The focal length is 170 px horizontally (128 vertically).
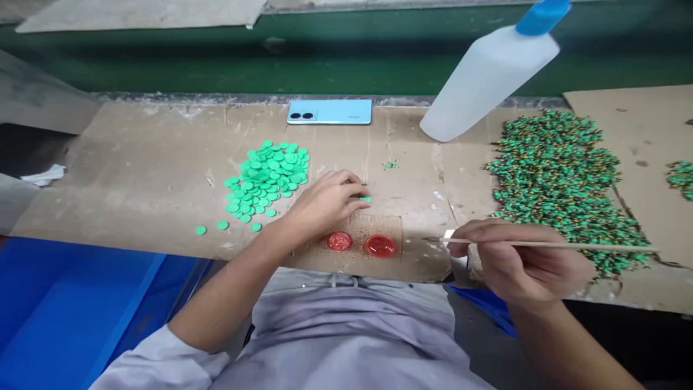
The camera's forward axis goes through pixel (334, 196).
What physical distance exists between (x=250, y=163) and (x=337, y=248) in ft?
0.79

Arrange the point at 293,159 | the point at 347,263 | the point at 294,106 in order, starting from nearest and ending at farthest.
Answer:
the point at 347,263
the point at 293,159
the point at 294,106

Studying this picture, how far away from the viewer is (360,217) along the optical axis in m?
0.27

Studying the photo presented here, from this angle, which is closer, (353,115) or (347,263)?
(347,263)

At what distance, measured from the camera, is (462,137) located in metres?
0.30

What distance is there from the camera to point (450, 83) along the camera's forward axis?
218 millimetres

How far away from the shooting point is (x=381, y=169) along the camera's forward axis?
0.29 metres

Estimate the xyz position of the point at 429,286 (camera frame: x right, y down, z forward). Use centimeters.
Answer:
(18.6, 23.4, 33.3)

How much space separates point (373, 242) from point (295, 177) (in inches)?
7.41

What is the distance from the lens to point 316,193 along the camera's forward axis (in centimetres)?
21.1

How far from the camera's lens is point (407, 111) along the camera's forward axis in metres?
0.33

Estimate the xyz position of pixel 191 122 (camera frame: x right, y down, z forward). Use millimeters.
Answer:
(-307, -208, 359)

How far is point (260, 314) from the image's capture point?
33.9 centimetres

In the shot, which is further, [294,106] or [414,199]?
[294,106]

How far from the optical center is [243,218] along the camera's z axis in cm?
28.2

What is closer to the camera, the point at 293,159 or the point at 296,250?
the point at 296,250

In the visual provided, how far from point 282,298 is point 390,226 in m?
0.29

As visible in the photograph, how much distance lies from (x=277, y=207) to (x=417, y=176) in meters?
0.25

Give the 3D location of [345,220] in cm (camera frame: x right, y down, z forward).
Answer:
(1.6, 5.1, 26.7)

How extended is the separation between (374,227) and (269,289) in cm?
30.8

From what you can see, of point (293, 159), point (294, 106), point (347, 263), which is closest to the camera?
point (347, 263)

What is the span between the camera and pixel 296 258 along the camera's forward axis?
257 mm

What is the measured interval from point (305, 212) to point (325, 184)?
2.05 inches
